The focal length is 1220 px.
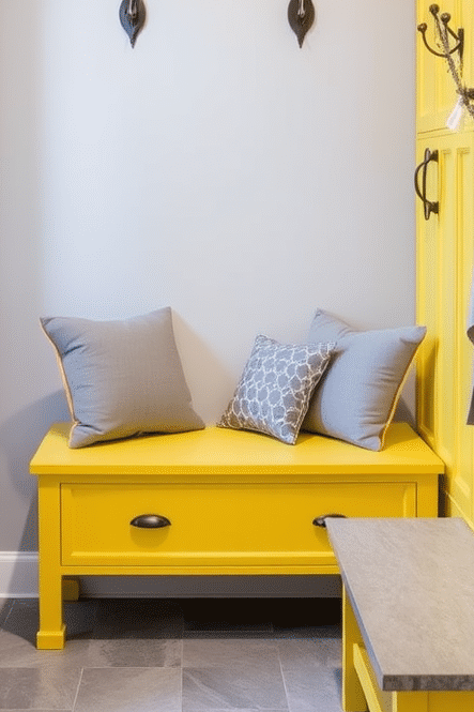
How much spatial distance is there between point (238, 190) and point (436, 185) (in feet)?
1.97

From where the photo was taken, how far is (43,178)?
3551mm

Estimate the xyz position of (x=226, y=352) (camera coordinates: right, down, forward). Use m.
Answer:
(-0.03, -0.01, 3.61)

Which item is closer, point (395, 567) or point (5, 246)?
point (395, 567)

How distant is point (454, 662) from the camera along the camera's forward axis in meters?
2.08

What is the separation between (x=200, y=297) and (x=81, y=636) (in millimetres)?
1015

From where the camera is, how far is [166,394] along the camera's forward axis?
3426 millimetres

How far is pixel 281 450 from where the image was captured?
3324 mm

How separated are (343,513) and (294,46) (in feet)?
4.44

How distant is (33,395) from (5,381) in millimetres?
92

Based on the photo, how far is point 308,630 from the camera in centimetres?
347

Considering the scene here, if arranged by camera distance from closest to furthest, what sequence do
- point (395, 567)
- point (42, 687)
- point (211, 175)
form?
point (395, 567)
point (42, 687)
point (211, 175)

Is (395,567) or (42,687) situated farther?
(42,687)

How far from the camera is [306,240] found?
11.8 feet

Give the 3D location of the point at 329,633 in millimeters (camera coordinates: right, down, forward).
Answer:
(255, 767, 3447)

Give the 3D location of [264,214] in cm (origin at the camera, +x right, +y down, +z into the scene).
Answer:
(8, -42, 358)

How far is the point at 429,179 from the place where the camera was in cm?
340

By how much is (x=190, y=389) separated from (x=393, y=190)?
0.84 meters

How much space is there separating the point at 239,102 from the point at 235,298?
0.58 meters

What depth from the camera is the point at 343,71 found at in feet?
11.6

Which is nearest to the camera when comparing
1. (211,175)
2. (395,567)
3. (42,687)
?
(395,567)

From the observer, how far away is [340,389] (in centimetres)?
336
